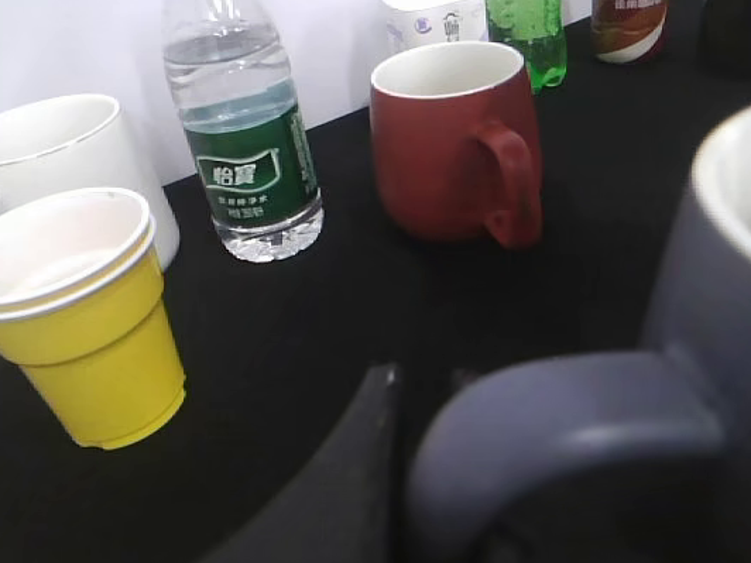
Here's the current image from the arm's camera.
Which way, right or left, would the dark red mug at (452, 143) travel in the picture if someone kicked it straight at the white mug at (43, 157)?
left
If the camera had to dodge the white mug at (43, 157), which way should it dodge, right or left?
right
